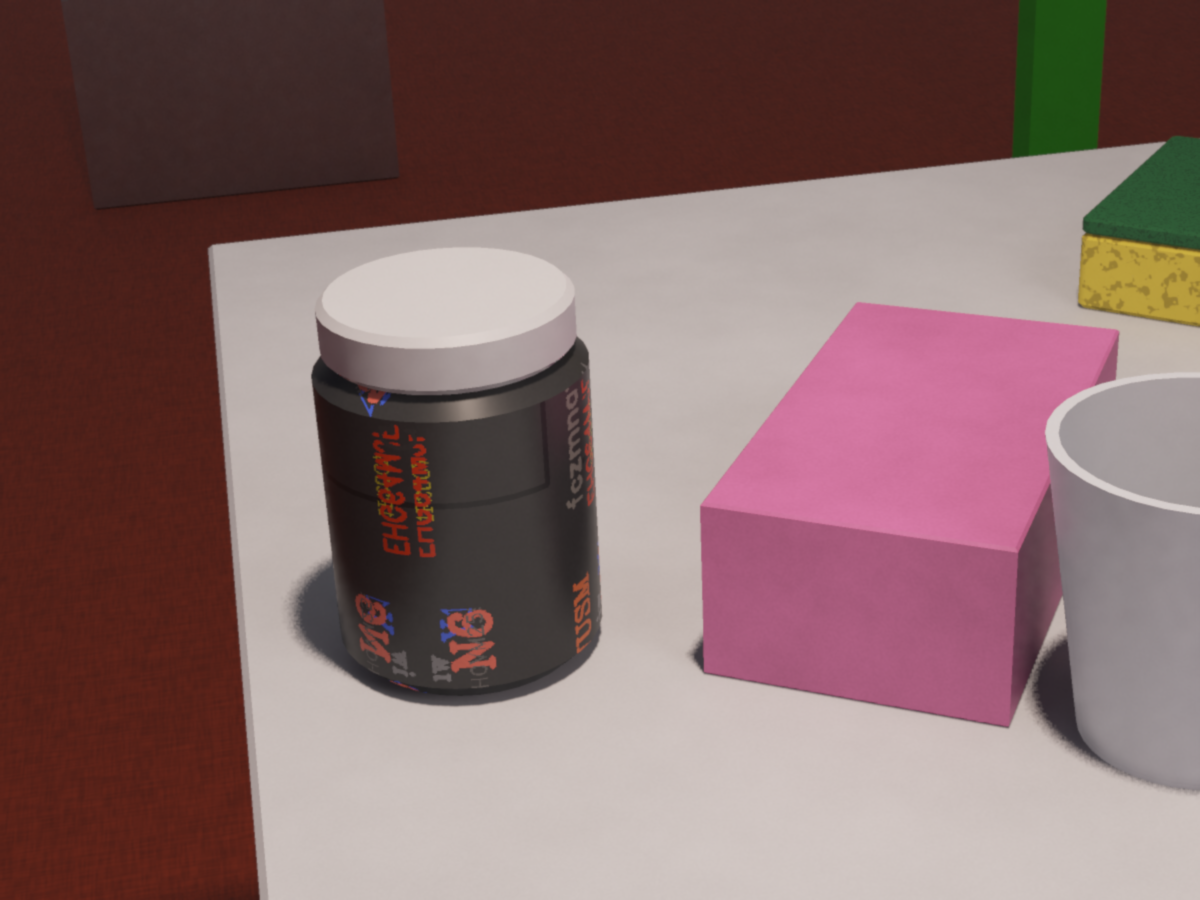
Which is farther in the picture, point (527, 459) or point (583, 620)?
point (583, 620)

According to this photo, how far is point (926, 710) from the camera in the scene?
50.9cm

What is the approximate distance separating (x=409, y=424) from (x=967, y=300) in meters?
0.33

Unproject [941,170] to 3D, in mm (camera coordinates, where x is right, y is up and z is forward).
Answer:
(150, 122, 892)

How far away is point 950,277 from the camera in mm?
777

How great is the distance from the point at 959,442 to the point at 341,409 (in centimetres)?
16.2

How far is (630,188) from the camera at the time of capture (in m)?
2.87

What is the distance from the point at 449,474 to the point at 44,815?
3.887 feet

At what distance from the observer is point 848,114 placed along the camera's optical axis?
3.14 metres

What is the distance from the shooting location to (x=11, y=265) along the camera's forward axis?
2697 millimetres

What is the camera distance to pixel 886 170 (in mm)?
2891

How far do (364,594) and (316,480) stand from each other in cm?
13.2

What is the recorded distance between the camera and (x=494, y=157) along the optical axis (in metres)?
3.03

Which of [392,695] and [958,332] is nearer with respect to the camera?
[392,695]

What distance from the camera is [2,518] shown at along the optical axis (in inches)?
80.07

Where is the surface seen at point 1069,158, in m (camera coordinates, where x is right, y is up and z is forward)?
(0.207, 0.129, 0.899)

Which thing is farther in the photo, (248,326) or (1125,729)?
(248,326)
